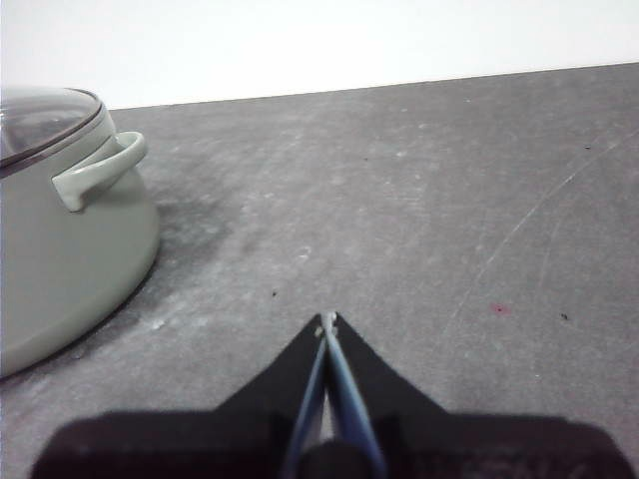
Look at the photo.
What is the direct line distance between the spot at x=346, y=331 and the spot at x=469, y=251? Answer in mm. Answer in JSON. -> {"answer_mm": 251}
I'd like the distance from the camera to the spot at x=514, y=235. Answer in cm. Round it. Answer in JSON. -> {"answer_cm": 35}
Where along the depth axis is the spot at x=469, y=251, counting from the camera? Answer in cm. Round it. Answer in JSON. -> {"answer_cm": 34}
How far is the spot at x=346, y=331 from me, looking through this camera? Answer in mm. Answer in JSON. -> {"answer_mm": 117}
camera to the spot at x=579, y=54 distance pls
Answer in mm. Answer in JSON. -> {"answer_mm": 655}
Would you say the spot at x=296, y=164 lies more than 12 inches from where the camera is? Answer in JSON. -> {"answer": true}
